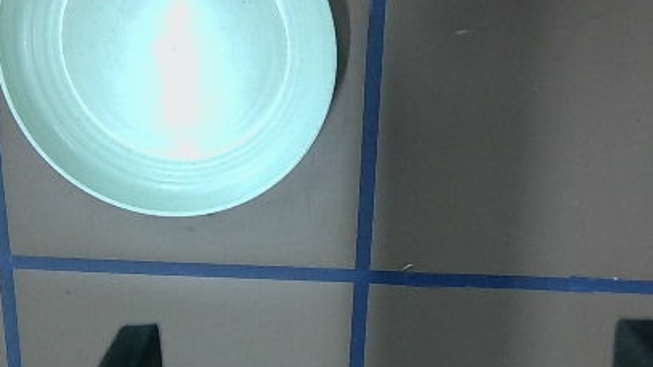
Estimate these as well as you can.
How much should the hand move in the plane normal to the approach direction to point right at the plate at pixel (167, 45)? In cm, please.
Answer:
Left: 11.6cm / up: 4.2cm.
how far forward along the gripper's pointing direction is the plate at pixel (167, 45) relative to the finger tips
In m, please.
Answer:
0.299m.
